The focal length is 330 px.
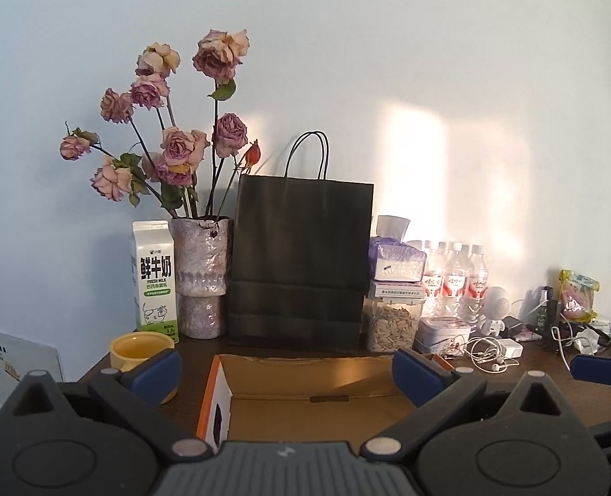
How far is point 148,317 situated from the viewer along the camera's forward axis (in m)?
0.549

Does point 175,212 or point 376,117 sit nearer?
point 175,212

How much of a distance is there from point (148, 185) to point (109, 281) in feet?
1.036

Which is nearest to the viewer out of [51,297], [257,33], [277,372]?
[277,372]

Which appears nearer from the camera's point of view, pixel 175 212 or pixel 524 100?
pixel 175 212

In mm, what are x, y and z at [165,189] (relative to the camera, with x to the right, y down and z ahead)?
(-259, -113, 573)

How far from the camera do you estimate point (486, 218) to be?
0.728 metres

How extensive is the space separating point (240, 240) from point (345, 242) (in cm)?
19.6

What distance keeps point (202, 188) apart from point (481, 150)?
25.81 inches

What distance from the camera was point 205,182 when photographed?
659 mm

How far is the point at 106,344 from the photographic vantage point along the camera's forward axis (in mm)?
736

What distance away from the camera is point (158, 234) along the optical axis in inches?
22.11

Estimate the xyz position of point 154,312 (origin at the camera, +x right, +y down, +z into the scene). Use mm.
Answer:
(-276, 116, 555)

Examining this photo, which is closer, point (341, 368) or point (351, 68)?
point (341, 368)

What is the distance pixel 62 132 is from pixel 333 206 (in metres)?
0.736

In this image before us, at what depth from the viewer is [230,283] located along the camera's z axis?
2.026 feet

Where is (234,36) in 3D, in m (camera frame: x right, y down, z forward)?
(-0.093, -0.295, 0.383)

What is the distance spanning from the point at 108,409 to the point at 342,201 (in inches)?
22.22

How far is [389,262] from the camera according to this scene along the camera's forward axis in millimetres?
590

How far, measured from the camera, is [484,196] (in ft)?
2.367

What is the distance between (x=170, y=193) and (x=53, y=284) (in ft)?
1.652

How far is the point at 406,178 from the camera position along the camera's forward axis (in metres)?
0.710

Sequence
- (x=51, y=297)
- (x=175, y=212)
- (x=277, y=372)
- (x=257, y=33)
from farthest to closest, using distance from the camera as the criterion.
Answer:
1. (x=51, y=297)
2. (x=257, y=33)
3. (x=175, y=212)
4. (x=277, y=372)
